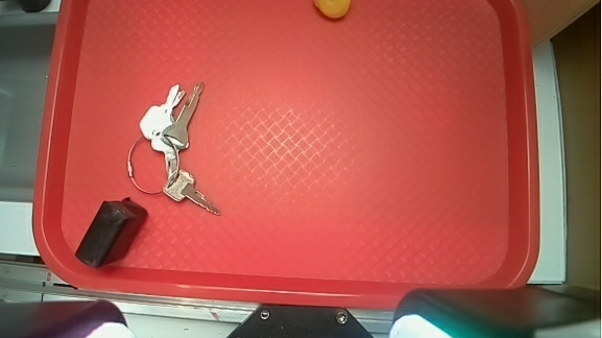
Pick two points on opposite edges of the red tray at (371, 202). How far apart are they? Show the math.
Actual size: about 42.8 cm
Edges: (44, 112), (535, 137)
Size in the image = sqrt((535 - 44)^2 + (137 - 112)^2) = 492 px
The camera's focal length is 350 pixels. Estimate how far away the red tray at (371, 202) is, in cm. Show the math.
Depth = focal length * actual size / size in the image = 350 * 42.8 / 492 = 30.4 cm
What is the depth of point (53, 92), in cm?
29.6
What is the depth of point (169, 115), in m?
0.297
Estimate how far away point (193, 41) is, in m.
0.309
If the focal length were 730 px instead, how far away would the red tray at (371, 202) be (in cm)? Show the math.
Depth = focal length * actual size / size in the image = 730 * 42.8 / 492 = 63.5 cm
